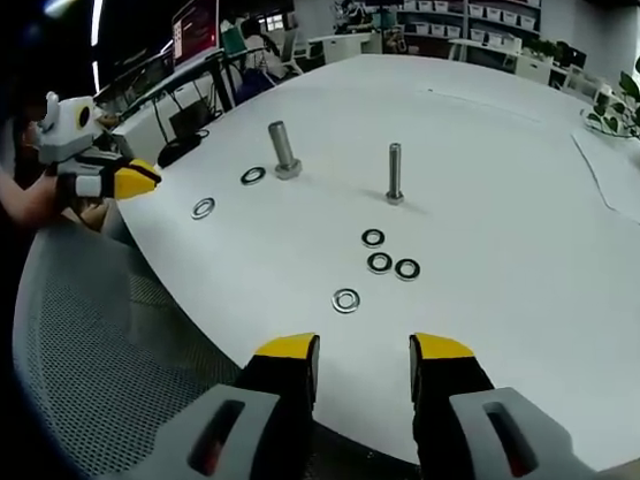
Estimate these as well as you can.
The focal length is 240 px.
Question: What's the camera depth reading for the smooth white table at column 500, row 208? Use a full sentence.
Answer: Looking through the camera, the smooth white table at column 500, row 208 is about 18.9 cm away.

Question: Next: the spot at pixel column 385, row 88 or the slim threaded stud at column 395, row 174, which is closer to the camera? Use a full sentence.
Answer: Between the spot at pixel column 385, row 88 and the slim threaded stud at column 395, row 174, the one closer to the camera is the slim threaded stud at column 395, row 174.

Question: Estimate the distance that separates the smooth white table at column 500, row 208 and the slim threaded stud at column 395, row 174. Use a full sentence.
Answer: From the smooth white table at column 500, row 208 to the slim threaded stud at column 395, row 174 it is 11.5 cm.

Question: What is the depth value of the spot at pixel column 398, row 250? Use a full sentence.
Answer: Along the camera's viewing axis, the spot at pixel column 398, row 250 is 18.8 cm out.

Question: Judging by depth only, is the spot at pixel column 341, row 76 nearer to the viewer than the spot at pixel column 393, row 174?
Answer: No.

